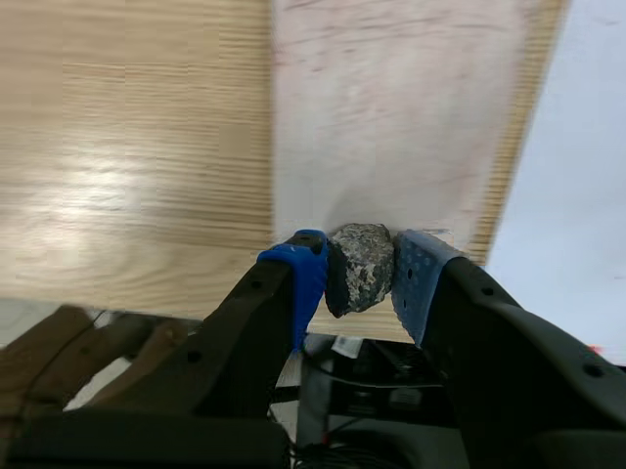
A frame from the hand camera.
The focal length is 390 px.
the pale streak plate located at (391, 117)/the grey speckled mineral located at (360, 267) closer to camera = pale streak plate
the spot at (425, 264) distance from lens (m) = 0.129
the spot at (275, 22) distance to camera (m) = 0.101
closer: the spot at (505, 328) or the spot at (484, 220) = spot at (505, 328)
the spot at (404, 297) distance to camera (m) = 0.147
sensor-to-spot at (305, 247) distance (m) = 0.132
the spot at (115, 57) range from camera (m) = 0.109
